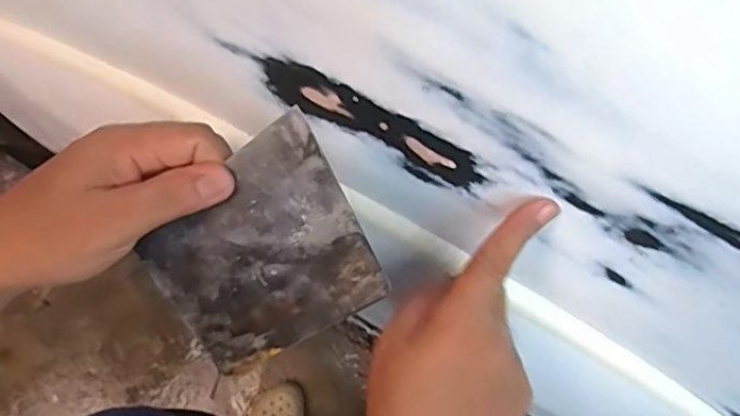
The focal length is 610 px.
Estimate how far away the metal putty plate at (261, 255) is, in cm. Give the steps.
Edges: (163, 293), (344, 193)
True size ≈ 10.7 cm
Size in the image = √((344 − 163)² + (293 − 193)²) = 207 px
Distance = focal length × true size ÷ size in the image = 610 × 10.7 ÷ 207 = 31.5 cm
